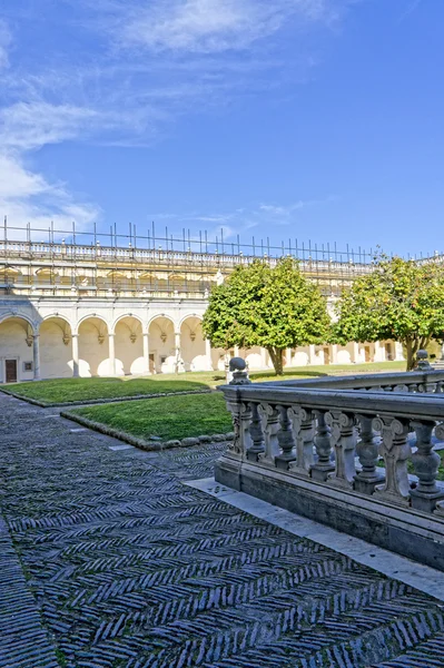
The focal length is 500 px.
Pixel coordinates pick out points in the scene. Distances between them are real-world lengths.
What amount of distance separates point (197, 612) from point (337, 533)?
1.57m

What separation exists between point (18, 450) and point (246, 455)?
5613mm

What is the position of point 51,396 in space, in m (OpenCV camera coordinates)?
(-7.33, 2.71, 21.39)

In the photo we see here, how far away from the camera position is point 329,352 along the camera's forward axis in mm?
61906

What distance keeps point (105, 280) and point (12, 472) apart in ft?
157

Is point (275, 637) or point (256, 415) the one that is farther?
point (256, 415)

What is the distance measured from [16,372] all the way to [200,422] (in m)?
39.1

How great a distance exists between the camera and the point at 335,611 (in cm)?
294

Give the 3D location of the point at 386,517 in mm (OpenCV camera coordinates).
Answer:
(1247, 1386, 3764)

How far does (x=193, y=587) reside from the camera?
3387mm

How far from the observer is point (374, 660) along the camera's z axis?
2.46 metres

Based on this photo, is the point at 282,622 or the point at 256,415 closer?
the point at 282,622

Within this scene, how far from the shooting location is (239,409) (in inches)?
222

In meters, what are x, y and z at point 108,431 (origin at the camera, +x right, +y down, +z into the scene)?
(-2.49, 2.13, 10.90)

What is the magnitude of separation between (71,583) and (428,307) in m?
21.1

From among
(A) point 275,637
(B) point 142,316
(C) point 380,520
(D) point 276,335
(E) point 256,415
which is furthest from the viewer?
(B) point 142,316

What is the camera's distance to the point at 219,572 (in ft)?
11.8

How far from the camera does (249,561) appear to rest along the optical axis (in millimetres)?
3742

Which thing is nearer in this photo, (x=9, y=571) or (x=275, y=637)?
(x=275, y=637)

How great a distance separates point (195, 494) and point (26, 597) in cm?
247

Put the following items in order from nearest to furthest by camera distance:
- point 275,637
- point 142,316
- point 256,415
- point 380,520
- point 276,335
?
point 275,637
point 380,520
point 256,415
point 276,335
point 142,316

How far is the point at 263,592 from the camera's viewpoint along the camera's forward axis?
3.24 metres

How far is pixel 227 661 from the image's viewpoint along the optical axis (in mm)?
2535
